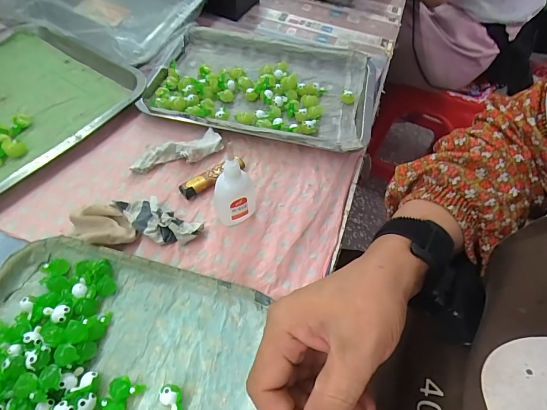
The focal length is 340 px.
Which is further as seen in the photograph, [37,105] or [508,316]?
[37,105]

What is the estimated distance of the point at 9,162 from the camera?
0.394 metres

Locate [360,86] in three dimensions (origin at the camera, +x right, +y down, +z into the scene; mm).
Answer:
(130, -176, 504)

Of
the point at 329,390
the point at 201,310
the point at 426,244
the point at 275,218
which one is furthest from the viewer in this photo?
the point at 275,218

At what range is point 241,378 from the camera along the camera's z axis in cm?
28.2

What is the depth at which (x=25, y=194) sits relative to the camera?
37.1 centimetres

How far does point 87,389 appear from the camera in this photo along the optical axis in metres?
0.260

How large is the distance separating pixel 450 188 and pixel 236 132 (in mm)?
258

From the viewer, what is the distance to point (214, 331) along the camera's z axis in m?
0.301

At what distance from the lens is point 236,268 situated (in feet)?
1.124

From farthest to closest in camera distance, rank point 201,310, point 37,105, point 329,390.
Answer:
point 37,105, point 201,310, point 329,390

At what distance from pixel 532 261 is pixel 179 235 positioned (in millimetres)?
286

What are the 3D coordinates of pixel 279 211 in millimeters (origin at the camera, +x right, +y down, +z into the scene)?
(7, 8, 388)

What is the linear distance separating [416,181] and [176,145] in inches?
10.44

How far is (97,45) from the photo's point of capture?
19.23 inches

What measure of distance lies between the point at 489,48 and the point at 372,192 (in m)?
0.587

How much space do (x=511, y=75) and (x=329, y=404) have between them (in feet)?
3.860

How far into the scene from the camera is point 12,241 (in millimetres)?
342

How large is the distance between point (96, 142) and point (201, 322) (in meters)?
0.268

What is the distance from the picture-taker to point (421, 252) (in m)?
0.237

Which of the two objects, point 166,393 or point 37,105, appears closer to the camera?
point 166,393

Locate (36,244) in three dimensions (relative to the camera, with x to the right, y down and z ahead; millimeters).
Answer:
(-223, 37, 320)
